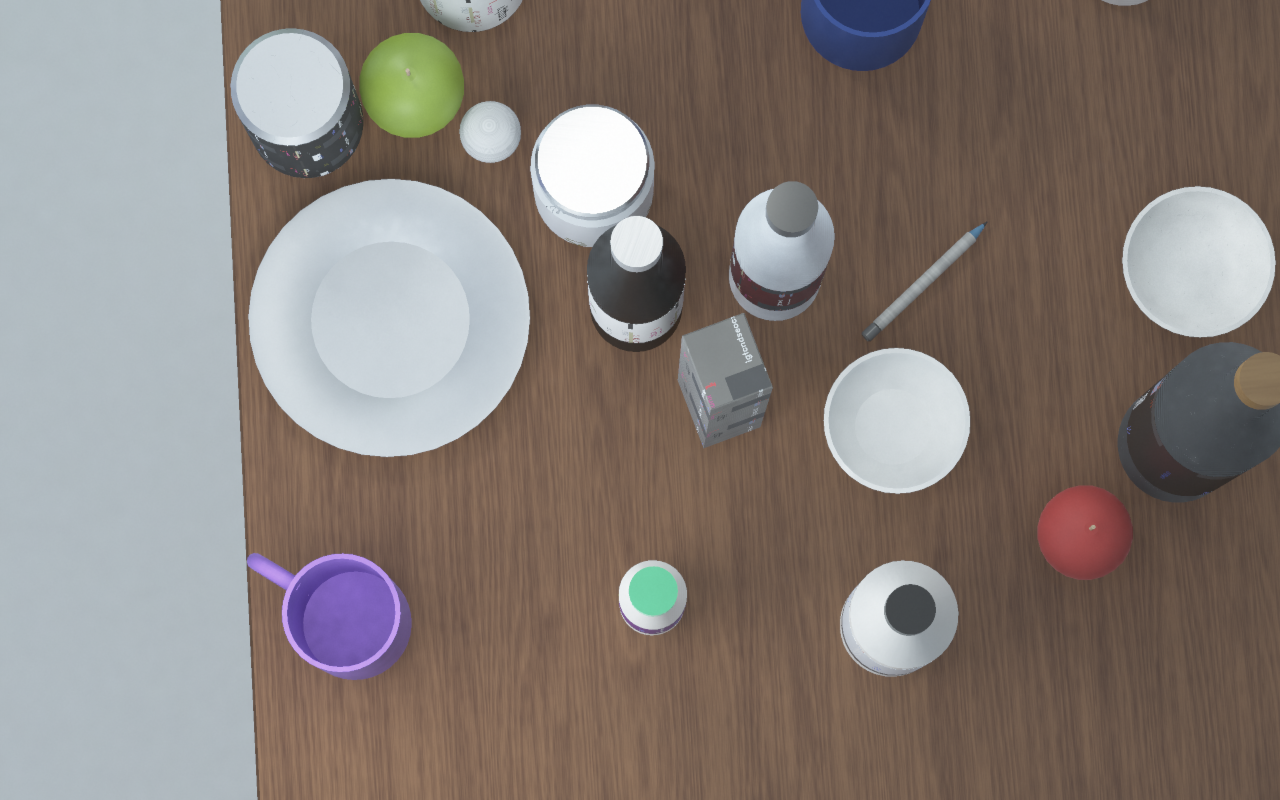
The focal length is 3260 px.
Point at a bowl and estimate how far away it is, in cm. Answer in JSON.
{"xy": [896, 420], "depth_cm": 209.6}
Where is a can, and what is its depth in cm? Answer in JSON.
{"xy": [297, 102], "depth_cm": 201.4}
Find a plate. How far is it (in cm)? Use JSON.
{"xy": [389, 317], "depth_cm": 210.4}
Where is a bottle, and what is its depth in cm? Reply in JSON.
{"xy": [636, 284], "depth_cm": 193.1}
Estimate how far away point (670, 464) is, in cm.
209.6
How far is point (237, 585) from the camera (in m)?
2.984
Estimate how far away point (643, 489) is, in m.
2.093
